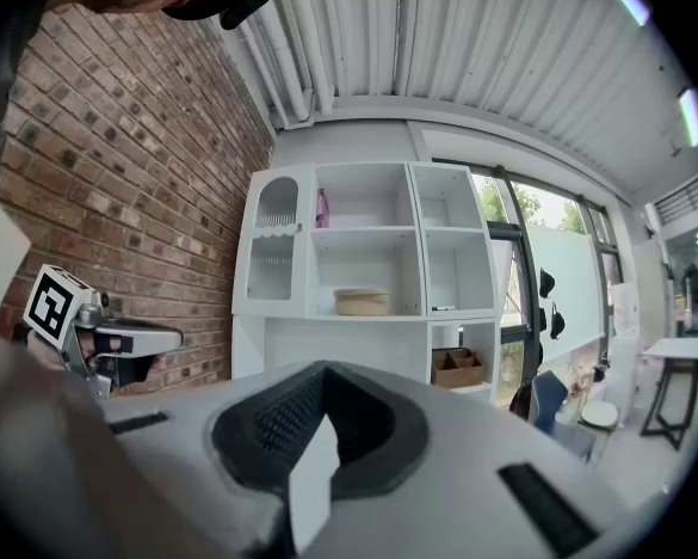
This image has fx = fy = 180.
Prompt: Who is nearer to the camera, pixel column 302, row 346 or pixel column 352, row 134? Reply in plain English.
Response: I'd say pixel column 302, row 346.

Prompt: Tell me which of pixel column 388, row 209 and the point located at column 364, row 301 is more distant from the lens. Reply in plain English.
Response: Pixel column 388, row 209 is deeper.

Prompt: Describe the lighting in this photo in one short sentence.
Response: The room is brightly lit, with daylight coming through the windows and lights on the ceiling.

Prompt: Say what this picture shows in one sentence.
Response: A wide-angle view from a gripper shows a white shelving cabinet beside a brick wall, with windows and some furniture to the right.

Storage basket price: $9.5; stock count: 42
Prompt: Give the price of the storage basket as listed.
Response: The storage basket is priced at $9.5.

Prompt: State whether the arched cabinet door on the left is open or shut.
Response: It is shut.

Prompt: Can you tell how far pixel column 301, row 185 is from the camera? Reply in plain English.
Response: The camera is 26.0 in from pixel column 301, row 185.

